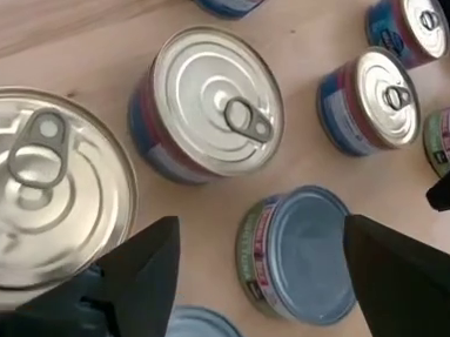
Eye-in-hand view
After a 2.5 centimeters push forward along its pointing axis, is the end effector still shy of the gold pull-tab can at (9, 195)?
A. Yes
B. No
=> A.
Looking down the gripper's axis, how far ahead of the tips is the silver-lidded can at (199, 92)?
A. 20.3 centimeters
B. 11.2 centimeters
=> B.
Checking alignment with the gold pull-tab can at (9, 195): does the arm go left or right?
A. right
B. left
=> B.
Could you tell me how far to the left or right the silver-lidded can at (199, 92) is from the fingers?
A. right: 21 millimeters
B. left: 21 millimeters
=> B.
